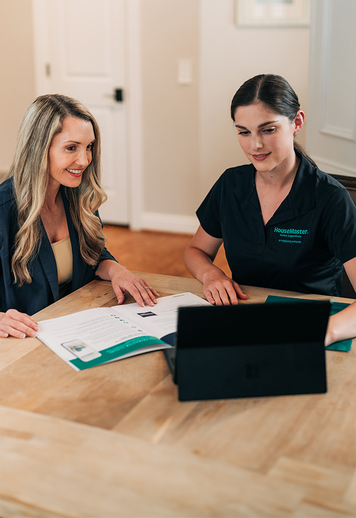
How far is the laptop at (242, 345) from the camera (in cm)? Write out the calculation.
Edge pixels: (174, 355), (325, 348)
Real size ≈ 28.2 cm
Size in pixels = √((325 − 174)² + (355 − 348)²) = 151 px
Focal length ≈ 540 px
Depth = focal length × real size ÷ size in pixels = 540 × 28.2 ÷ 151 = 100.8 cm
